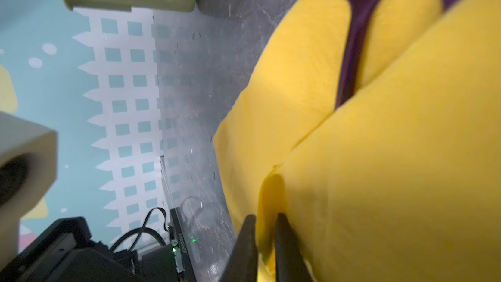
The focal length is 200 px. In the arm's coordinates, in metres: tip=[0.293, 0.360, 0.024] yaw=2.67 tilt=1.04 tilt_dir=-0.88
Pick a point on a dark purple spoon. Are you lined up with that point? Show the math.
Dark purple spoon: pixel (358, 18)
Where the gripper would land if lowered vertically: (273, 224)
Offset right in the image ≈ 0.040 m
Offset up in the image ≈ 0.078 m
Image right, in the arm's axes = (cos(yaw), sin(yaw)) = (cos(2.67), sin(2.67)) = (-0.891, 0.454)
Image up, in the arm's axes = (-sin(yaw), cos(yaw)) = (-0.454, -0.891)
Move = offset right × image right + offset up × image up = 0.040 × (-0.891, 0.454) + 0.078 × (-0.454, -0.891) = (-0.071, -0.051) m
New position = tip + move = (0.293, 0.360) + (-0.071, -0.051) = (0.222, 0.309) m
Distance to move = √((-0.071)² + (-0.051)²) = 0.087 m
Lined up (within 0.02 m)? 0.087 ≥ 0.02, so no
